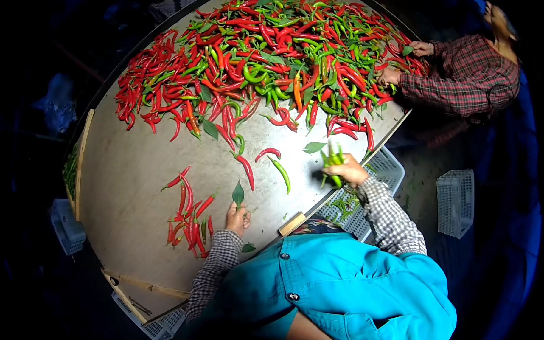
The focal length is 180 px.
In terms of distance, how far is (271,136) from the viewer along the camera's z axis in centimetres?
60.7

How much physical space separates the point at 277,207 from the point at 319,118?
0.332 metres

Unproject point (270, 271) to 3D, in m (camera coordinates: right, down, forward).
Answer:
(-0.002, 0.151, 0.243)

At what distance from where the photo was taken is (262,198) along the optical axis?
0.591m

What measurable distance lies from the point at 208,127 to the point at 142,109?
1.246 feet

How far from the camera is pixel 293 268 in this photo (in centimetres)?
23.5

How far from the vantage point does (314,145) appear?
1.946ft

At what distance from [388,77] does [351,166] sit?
39.5cm

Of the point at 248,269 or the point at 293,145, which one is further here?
the point at 293,145

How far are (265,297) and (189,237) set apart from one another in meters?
0.471

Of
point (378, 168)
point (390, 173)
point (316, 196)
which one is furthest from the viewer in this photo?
point (378, 168)

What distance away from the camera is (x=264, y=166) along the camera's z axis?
1.963 ft

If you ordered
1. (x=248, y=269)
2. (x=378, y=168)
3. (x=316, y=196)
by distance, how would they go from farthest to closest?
(x=378, y=168)
(x=316, y=196)
(x=248, y=269)

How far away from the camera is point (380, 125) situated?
1.895 ft

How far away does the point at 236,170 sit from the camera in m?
0.607

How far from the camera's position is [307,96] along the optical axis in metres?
0.551

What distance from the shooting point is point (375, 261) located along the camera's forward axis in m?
0.214

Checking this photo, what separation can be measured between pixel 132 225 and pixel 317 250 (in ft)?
2.491

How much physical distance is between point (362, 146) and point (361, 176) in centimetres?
23.1

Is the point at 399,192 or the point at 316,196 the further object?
the point at 399,192

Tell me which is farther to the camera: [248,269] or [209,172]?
[209,172]

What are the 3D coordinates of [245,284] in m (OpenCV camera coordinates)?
(-0.039, 0.169, 0.230)

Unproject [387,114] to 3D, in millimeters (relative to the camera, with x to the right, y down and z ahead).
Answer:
(438, -211, 573)
